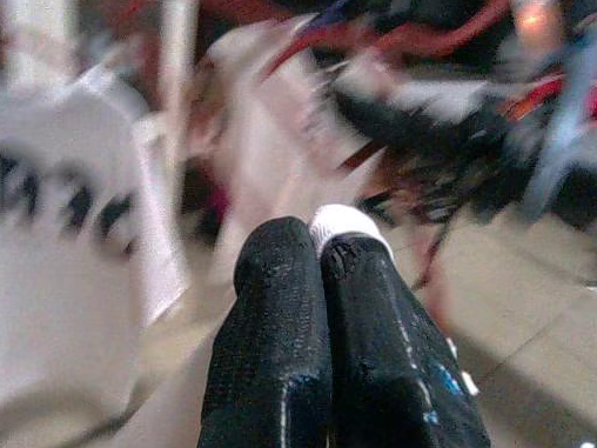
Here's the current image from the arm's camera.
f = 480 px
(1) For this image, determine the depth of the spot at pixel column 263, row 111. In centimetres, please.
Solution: Approximately 80.1 cm.
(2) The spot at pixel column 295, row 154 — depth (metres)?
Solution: Approximately 0.833 m.
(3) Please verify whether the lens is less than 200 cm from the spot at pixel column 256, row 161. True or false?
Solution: True.
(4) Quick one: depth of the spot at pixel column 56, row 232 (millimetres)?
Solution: Approximately 540 mm.
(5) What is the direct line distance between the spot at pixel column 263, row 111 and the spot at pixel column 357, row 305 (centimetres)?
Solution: Approximately 76.1 cm.
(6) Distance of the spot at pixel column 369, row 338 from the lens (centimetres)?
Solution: Approximately 6.5 cm.
